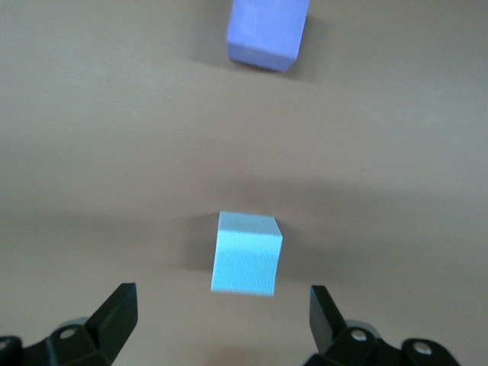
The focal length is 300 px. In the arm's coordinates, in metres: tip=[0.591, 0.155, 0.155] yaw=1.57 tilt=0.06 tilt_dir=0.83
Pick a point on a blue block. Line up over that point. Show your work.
Blue block: pixel (245, 254)
Spot straight below the gripper: (227, 233)
Gap right in the picture ≈ 0.016 m
Gap up in the picture ≈ -0.020 m
Picture right, in the arm's axes = (cos(yaw), sin(yaw)) = (cos(1.57), sin(1.57)) = (0.001, 1.000)
Picture up, in the arm's axes = (-sin(yaw), cos(yaw)) = (-1.000, 0.001)
Move = gap right × picture right + gap up × picture up = 0.016 × (0.001, 1.000) + (-0.020) × (-1.000, 0.001) = (0.020, 0.016) m
Target = tip + move = (0.591, 0.155) + (0.020, 0.016) = (0.611, 0.171) m
Distance to move = √(0.020² + 0.016²) = 0.026 m
Lined up already (within 0.02 m)? 0.026 ≥ 0.02, so no
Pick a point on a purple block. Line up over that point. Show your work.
Purple block: pixel (267, 31)
Spot straight below the gripper: (227, 233)
Gap right in the picture ≈ 0.036 m
Gap up in the picture ≈ 0.168 m
Picture right, in the arm's axes = (cos(yaw), sin(yaw)) = (cos(1.57), sin(1.57)) = (0.001, 1.000)
Picture up, in the arm's axes = (-sin(yaw), cos(yaw)) = (-1.000, 0.001)
Move = gap right × picture right + gap up × picture up = 0.036 × (0.001, 1.000) + 0.168 × (-1.000, 0.001) = (-0.168, 0.036) m
Target = tip + move = (0.591, 0.155) + (-0.168, 0.036) = (0.423, 0.191) m
Distance to move = √((-0.168)² + 0.036²) = 0.172 m
Lined up already (within 0.02 m)? 0.172 ≥ 0.02, so no
